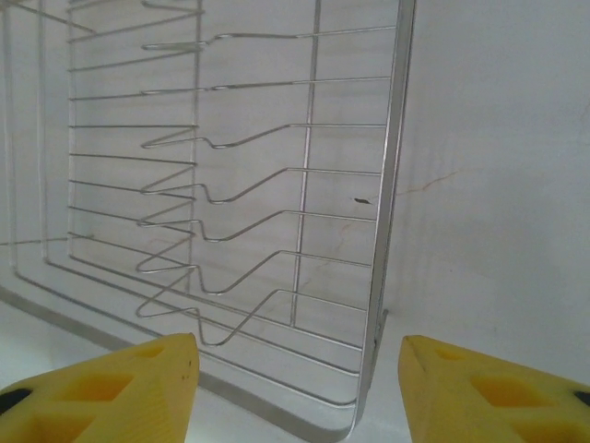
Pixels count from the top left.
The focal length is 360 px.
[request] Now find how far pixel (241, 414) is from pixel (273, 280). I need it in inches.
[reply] 5.5 in
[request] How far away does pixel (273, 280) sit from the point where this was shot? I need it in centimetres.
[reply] 30.5 cm
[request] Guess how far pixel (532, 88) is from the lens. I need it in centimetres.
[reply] 20.6 cm
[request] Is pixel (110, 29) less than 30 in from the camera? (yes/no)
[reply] yes
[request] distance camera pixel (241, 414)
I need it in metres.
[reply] 0.336 m
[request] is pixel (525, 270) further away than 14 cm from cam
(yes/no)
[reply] yes
